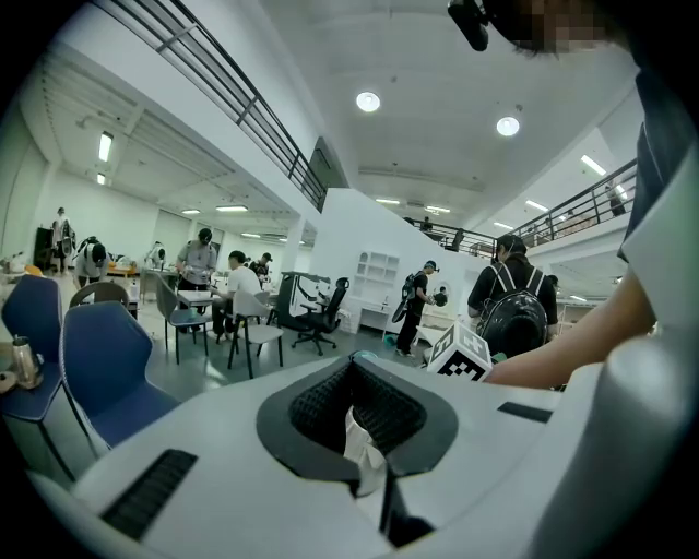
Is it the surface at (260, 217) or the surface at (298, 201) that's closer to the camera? Measured from the camera, the closer of the surface at (260, 217) and the surface at (298, 201) is the surface at (298, 201).
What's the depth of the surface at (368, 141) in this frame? From the viewpoint of this photo, the surface at (368, 141) is 4.78 m away.
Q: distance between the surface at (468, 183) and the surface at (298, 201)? The distance separating the surface at (468, 183) and the surface at (298, 201) is roughly 6.57 m.
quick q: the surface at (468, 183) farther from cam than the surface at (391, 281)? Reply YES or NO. YES
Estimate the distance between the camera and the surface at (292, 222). From where the picture was taken, the surface at (292, 222) is about 3.80 m away.
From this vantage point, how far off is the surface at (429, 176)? Along the camera's viewing axis, the surface at (429, 176) is 5.74 m out.
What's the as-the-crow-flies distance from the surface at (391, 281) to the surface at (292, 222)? The surface at (391, 281) and the surface at (292, 222) are 2.88 m apart.
